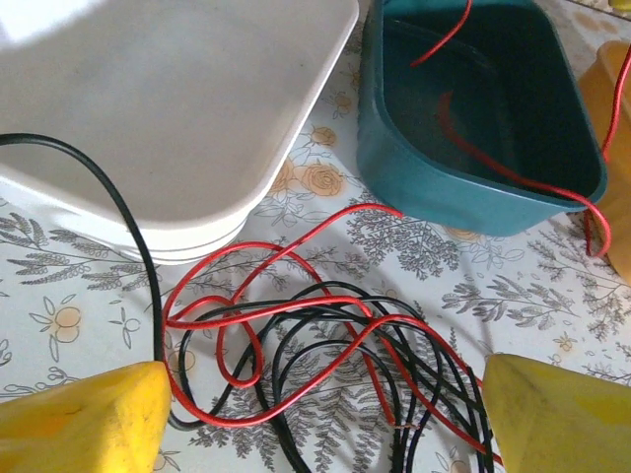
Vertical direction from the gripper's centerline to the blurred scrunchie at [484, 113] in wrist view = Blurred scrunchie not visible.
shift to point the fingers at the white tub at [198, 118] (centimeters; count right and up as positive) = (-8.3, +3.1)
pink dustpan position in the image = Not in frame.
